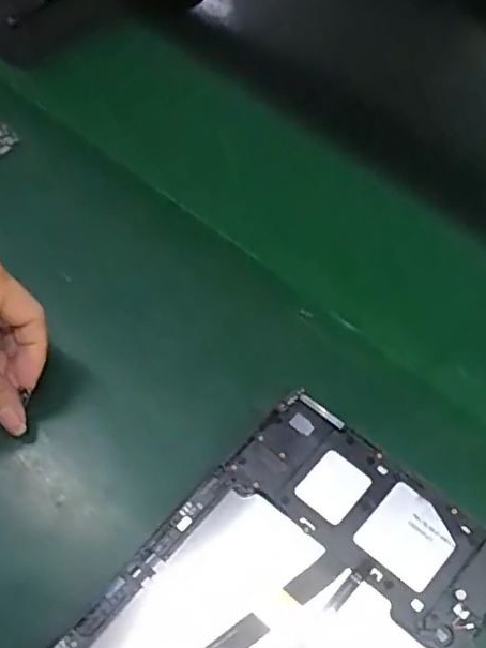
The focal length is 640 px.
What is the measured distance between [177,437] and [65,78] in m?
0.363

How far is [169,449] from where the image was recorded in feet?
1.195

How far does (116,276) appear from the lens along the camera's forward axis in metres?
0.427

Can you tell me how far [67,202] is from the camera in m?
0.462

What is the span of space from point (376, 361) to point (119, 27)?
0.377m

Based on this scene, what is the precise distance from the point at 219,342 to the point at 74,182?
0.531 feet

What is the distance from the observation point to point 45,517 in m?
0.340

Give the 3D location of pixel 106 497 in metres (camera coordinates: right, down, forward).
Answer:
(-0.078, 0.100, 0.349)

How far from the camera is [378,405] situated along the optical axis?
0.375 m

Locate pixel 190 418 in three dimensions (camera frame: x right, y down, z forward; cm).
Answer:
(-3.1, 5.8, 37.4)

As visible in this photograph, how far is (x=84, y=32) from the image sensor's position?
1.938 ft

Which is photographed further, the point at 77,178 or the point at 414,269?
the point at 77,178

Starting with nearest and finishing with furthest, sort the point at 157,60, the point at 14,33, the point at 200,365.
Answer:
the point at 200,365, the point at 14,33, the point at 157,60

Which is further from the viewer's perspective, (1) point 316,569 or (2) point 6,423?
(2) point 6,423

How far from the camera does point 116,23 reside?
0.601m

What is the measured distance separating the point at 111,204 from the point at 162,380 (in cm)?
14.0

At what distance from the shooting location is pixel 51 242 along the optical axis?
447 millimetres

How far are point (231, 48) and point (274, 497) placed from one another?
47.0cm

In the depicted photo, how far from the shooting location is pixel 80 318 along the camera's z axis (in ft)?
1.355

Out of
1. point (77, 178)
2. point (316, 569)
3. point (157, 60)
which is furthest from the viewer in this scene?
point (157, 60)

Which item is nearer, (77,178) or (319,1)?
(77,178)

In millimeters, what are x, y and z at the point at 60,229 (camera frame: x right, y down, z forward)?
(-122, -56, 452)

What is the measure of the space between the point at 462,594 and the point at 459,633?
0.018m
